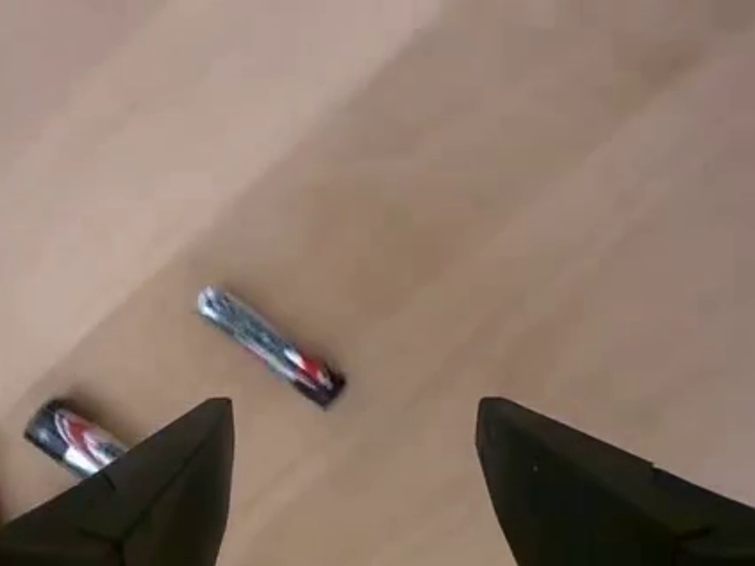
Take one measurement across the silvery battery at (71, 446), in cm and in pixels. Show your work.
Actual span ≈ 1.3 cm
Endpoints: (60, 463), (88, 421)
Apparent span = √((88 − 60)² + (463 − 421)²) = 50 px
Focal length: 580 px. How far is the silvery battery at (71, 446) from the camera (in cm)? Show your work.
Distance = focal length × actual span / apparent span = 580 × 1.3 / 50 = 15.1 cm
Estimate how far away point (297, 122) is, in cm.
13.5
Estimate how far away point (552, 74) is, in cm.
12.8
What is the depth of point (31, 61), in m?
0.138
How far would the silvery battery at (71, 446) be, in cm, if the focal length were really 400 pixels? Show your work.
Distance = focal length × actual span / apparent span = 400 × 1.3 / 50 = 10.4 cm
